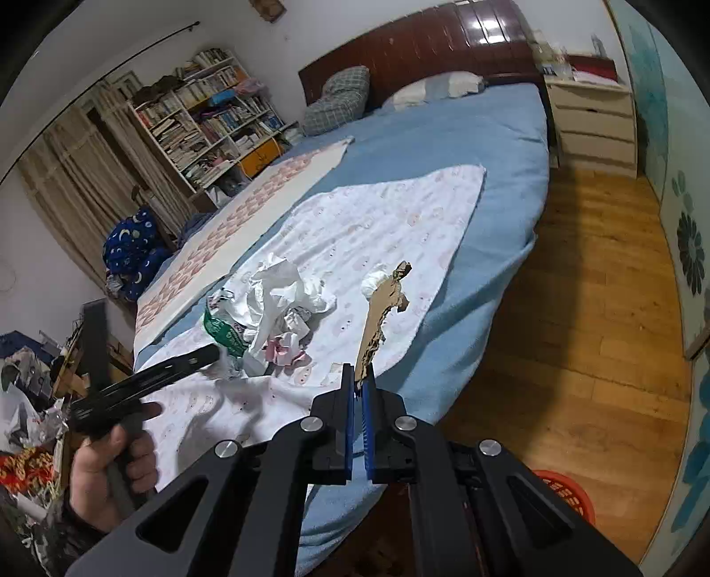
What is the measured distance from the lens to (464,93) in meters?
0.996

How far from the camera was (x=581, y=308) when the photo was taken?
0.633m

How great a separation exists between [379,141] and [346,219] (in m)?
0.578

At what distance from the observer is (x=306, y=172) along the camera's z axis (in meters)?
1.056

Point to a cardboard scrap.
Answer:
(381,311)

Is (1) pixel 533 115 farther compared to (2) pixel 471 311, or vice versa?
(1) pixel 533 115

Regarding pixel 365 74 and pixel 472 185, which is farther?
pixel 365 74

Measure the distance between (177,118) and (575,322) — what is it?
10.258 ft

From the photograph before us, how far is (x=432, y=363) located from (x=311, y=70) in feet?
8.509

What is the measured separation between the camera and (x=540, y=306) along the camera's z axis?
2.359 feet

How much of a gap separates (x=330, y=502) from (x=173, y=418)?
323 mm

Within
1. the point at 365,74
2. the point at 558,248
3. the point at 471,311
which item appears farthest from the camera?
the point at 365,74

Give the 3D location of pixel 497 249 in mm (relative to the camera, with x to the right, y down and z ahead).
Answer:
(189, -69, 321)

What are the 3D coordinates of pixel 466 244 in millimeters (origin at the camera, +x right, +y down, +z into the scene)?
(146, -75, 333)

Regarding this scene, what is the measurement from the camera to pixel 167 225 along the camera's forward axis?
2.135 m

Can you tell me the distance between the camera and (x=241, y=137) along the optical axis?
2.269m

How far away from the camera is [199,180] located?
2037mm

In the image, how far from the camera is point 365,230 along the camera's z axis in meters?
0.461
